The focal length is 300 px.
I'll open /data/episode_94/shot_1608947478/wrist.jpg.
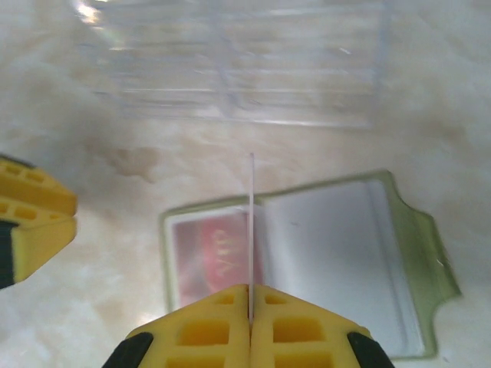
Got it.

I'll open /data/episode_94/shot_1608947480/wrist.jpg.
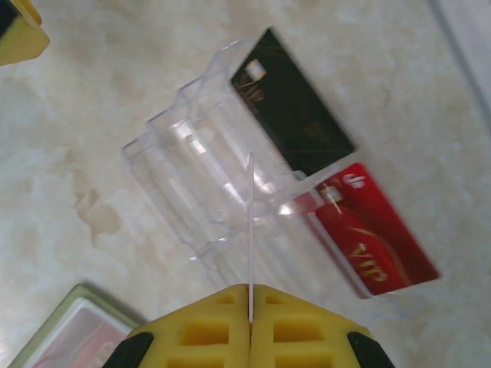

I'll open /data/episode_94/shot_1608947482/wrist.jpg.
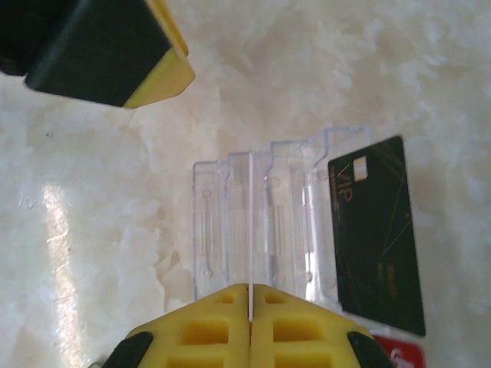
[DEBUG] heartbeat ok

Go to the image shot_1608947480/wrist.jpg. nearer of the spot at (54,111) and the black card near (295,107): black card near (295,107)
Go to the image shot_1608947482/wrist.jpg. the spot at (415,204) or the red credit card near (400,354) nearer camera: red credit card near (400,354)
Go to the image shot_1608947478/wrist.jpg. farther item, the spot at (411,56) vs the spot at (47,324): spot at (47,324)
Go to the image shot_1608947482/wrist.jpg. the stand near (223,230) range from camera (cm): 23.8
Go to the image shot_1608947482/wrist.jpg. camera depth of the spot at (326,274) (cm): 23.7
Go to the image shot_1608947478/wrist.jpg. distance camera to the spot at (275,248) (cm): 19.7
